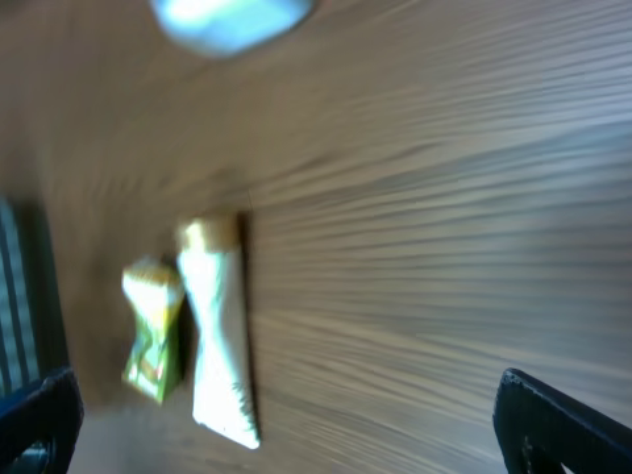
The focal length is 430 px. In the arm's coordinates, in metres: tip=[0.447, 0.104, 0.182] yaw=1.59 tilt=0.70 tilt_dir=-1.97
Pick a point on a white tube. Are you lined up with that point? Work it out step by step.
White tube: pixel (208, 236)
Where the gripper would land if lowered vertically: (490, 254)
Error right in the picture ≈ -0.194 m
Error up in the picture ≈ -0.005 m, ignoring height (the point only appears above the landing spot because of the viewpoint)
Picture right, in the arm's axes = (cos(yaw), sin(yaw)) = (cos(1.59), sin(1.59)) = (-0.019, 1.000)
Picture up, in the arm's axes = (-sin(yaw), cos(yaw)) = (-1.000, -0.019)
Move = error right × picture right + error up × picture up = -0.194 × (-0.019, 1.000) + (-0.005) × (-1.000, -0.019) = (0.009, -0.194) m
Target = tip + move = (0.447, 0.104) + (0.009, -0.194) = (0.456, -0.090) m
Length of the move = √(0.009² + (-0.194)²) = 0.194 m
Lined up (within 0.02 m)? 0.194 ≥ 0.02, so no
